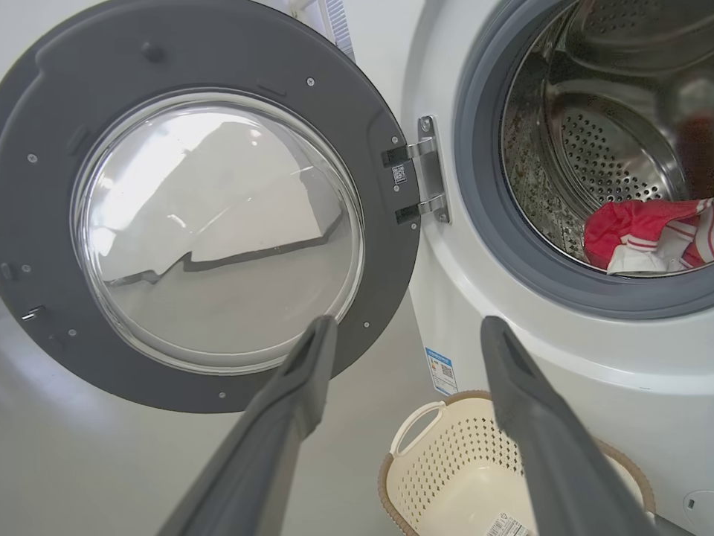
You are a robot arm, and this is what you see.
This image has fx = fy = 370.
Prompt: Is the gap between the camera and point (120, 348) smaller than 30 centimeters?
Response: No

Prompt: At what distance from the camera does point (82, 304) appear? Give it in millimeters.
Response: 382 millimeters from the camera.

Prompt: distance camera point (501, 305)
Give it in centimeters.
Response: It's roughly 47.0 centimeters from the lens.

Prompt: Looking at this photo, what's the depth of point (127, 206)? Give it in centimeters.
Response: Close to 36.0 centimeters.

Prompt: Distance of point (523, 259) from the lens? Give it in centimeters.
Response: Approximately 42.0 centimeters.

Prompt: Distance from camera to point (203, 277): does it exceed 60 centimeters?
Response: No

